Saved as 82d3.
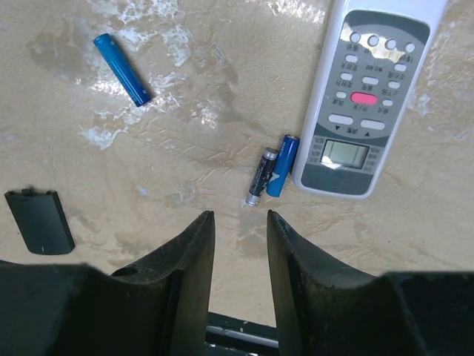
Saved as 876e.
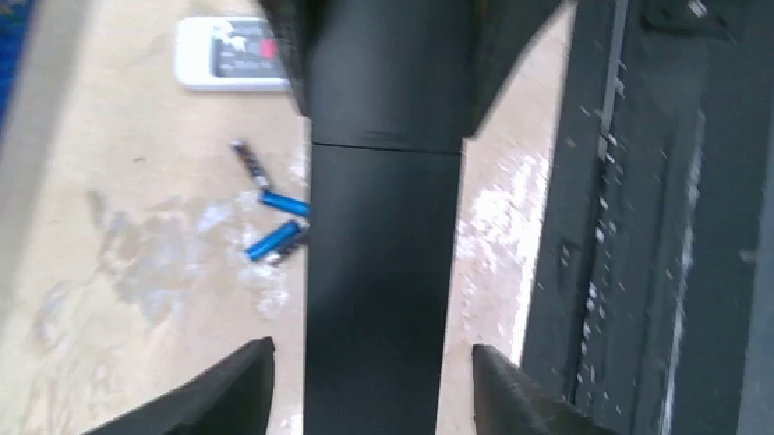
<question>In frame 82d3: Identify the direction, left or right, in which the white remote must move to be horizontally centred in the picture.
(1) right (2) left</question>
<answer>2</answer>
